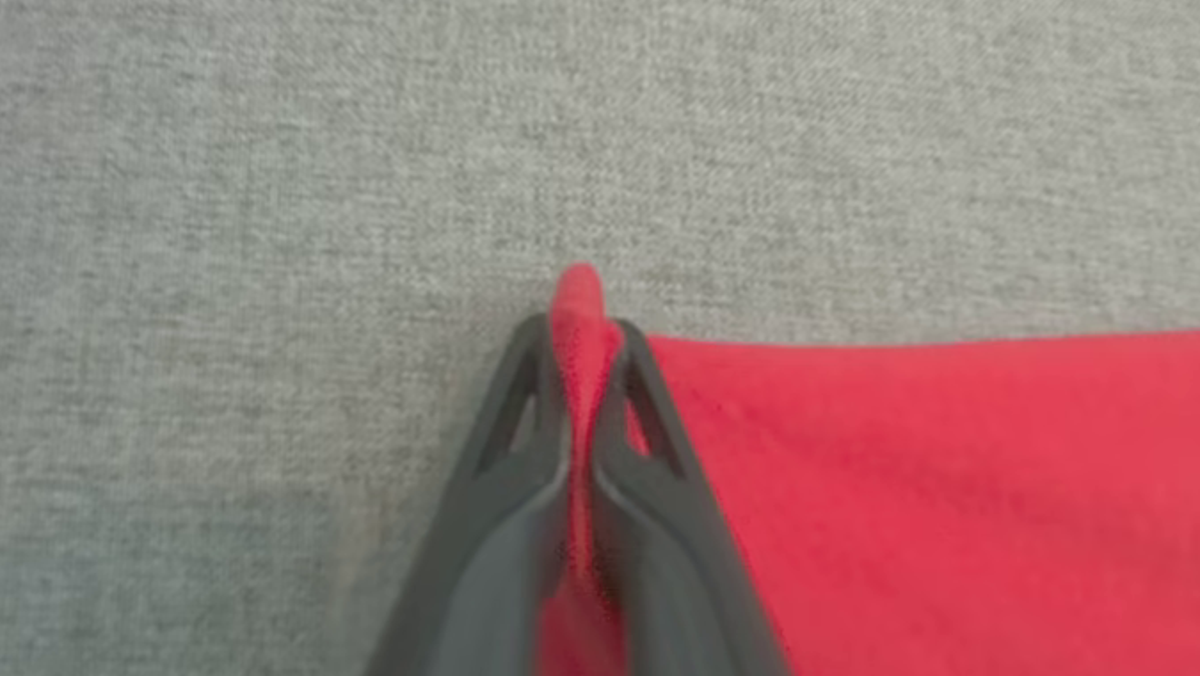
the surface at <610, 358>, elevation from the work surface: 16 mm.
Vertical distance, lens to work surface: 107 mm.
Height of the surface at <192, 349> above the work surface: 0 mm.
